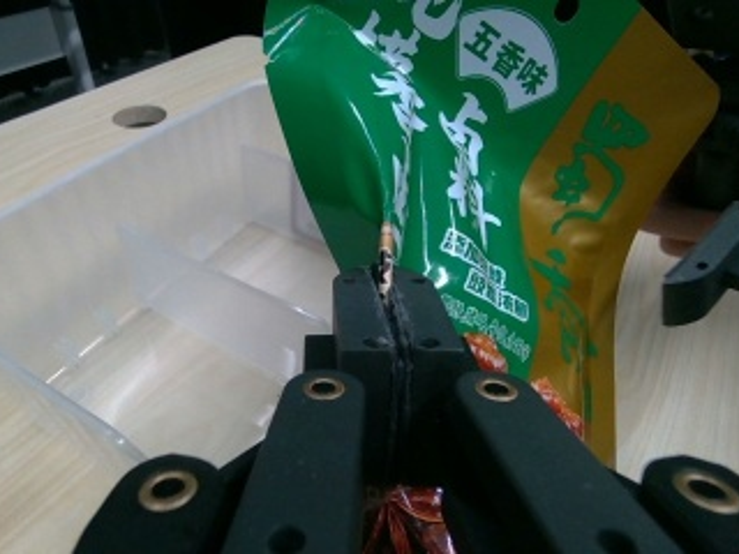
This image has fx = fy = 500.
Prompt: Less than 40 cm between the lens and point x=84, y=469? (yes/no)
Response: yes

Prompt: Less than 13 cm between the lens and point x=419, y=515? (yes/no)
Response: yes

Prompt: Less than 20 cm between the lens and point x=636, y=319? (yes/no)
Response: no

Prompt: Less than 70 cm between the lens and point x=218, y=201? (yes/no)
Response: yes

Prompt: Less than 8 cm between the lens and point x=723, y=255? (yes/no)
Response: no

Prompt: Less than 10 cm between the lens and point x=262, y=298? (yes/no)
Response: no

